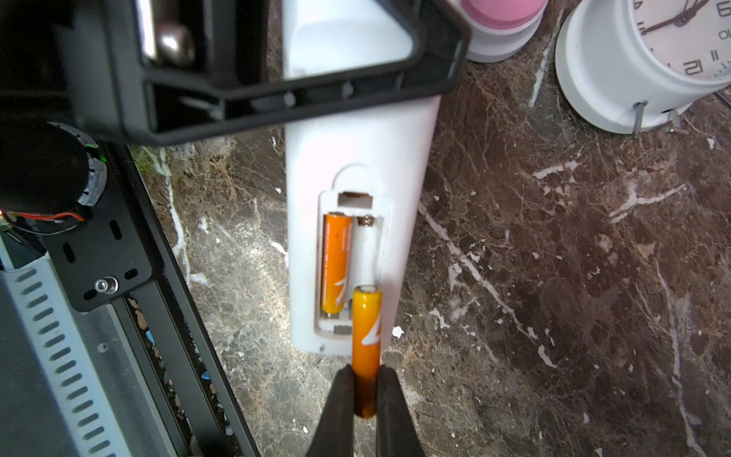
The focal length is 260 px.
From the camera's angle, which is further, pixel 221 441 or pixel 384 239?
pixel 221 441

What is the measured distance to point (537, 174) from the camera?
0.709ft

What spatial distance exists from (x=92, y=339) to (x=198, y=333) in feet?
0.277

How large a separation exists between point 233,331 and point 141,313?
81 mm

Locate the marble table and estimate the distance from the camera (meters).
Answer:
[554, 277], 0.215 meters

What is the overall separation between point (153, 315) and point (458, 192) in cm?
27.2

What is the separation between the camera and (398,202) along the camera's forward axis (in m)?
0.089

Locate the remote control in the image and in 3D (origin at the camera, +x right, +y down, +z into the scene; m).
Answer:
(356,151), at (-0.002, -0.025, 0.080)

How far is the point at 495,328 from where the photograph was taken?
21.4 cm

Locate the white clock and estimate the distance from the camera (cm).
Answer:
(633, 59), 16.9 cm

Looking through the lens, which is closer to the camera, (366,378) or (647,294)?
(366,378)

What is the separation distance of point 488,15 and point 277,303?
0.853ft

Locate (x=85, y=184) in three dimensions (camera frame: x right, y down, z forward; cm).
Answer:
(-20.9, -3.7, 19.3)

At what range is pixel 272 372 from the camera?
0.212 meters

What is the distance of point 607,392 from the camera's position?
0.702ft

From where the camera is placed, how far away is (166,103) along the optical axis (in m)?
0.056

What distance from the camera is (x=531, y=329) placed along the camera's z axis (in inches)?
8.43

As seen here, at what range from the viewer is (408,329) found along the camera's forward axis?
0.213 meters

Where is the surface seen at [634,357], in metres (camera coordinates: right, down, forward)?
(0.229, 0.095, 0.215)
